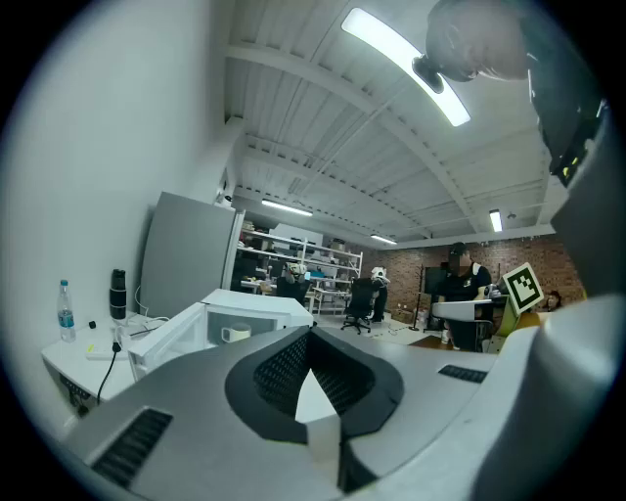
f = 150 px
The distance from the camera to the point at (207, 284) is 2.5 feet.
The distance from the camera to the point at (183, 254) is 2.3 feet.
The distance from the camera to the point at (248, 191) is 11.3 feet.
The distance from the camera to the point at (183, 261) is 2.3 feet.
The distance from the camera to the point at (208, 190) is 4.2 feet.
